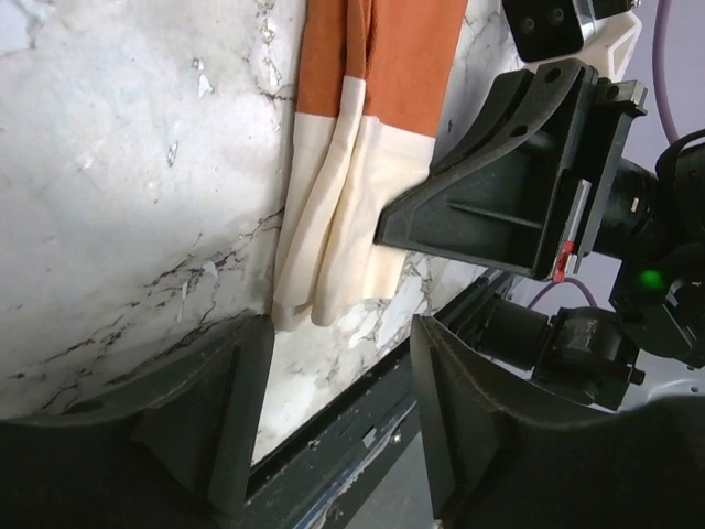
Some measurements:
### So how far away from us is the surface at (237, 446) in this picture in cm? Digits only.
11.4

### How much distance separates the camera from the surface at (325, 319) in cm? Digits only.
16.0

### I'd like the distance from the camera to the surface at (441, 336). Use cm. Digits only.
11.7

